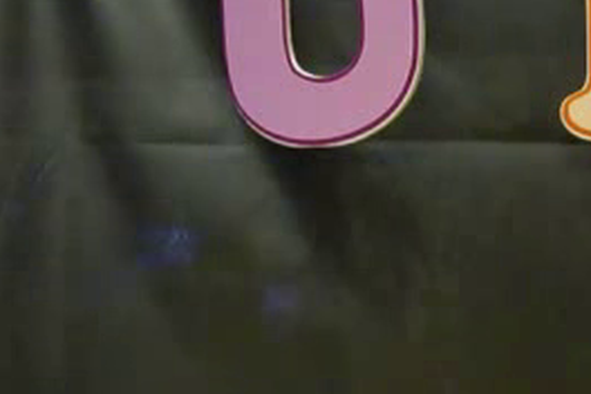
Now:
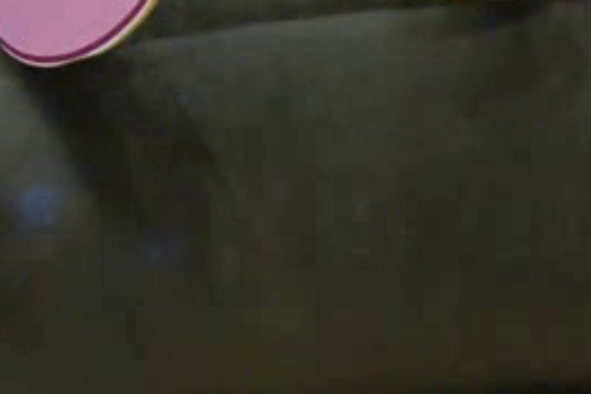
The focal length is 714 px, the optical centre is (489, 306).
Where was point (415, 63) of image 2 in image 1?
[574, 184]
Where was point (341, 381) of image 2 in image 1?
out of view
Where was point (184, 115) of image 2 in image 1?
[401, 202]
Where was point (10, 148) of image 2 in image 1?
[245, 202]
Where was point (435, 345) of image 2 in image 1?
[561, 393]
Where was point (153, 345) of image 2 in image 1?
[345, 370]
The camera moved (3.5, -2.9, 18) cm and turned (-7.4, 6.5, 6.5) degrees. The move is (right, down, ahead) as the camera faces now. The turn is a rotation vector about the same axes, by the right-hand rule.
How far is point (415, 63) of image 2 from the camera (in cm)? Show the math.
Match in image 1: (574, 184)
Lens distortion: too large to triangulate
Depth ~ 45.5 cm
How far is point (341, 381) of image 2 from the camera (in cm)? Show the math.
Match in image 1: out of view, so can't triangulate
Depth ~ 51.1 cm
